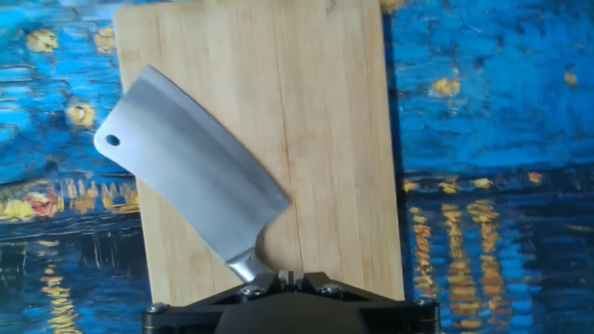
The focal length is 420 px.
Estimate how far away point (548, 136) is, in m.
0.413
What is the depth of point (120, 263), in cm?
39.7
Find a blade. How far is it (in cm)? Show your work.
Pixel: (160, 135)
Opposite edges: (119, 102), (262, 227)
Size in the image = √((262 - 119)² + (227 - 102)²) = 190 px
Actual size ≈ 16.7 cm
Depth = focal length × actual size / size in the image = 420 × 16.7 / 190 = 36.9 cm
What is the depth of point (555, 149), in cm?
41.4
